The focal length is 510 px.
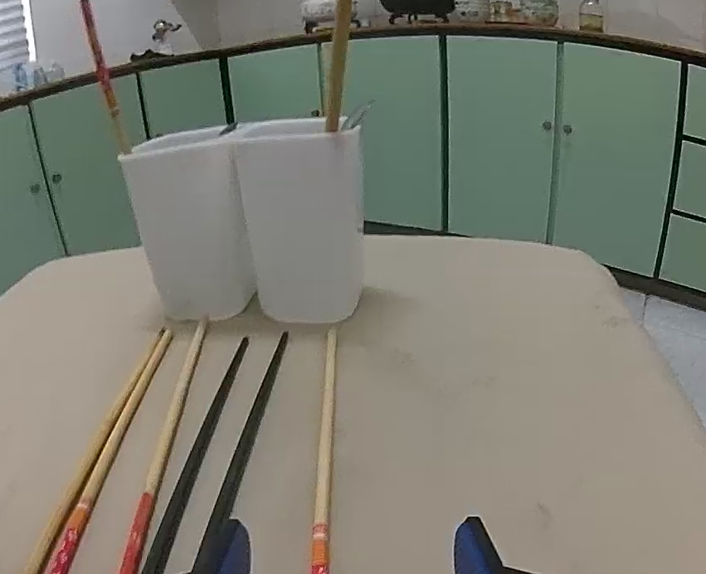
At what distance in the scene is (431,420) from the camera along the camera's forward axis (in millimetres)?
235

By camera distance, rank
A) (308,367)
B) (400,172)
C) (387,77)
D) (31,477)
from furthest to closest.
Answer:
1. (400,172)
2. (387,77)
3. (308,367)
4. (31,477)

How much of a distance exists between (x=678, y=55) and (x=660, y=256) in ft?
2.066

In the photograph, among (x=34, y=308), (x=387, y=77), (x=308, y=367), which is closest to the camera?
(x=308, y=367)

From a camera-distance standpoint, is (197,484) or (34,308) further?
(34,308)

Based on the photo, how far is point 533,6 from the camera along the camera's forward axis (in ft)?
4.493

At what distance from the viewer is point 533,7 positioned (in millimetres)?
1371

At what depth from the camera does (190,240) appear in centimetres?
31.5

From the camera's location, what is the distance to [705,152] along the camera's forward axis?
118.0cm

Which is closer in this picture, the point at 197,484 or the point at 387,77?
the point at 197,484

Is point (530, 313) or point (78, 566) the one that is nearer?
point (78, 566)

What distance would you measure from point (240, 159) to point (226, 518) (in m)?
0.193

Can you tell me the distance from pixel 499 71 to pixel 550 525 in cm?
152.8

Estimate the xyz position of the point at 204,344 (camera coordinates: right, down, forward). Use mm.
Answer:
(-94, 35, 314)

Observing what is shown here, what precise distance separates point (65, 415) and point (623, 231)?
1.562 metres

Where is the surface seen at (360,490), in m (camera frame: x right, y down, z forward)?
(0.003, 0.083, 0.197)

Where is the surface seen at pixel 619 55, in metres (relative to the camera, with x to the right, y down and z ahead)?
(0.740, -0.705, 1.216)

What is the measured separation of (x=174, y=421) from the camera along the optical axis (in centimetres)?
24.1

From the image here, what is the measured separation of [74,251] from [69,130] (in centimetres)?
40.5

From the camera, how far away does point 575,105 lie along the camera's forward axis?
135.6 centimetres

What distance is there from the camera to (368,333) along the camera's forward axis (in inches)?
12.24

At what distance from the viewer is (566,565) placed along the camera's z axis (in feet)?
0.507

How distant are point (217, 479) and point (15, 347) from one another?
250mm
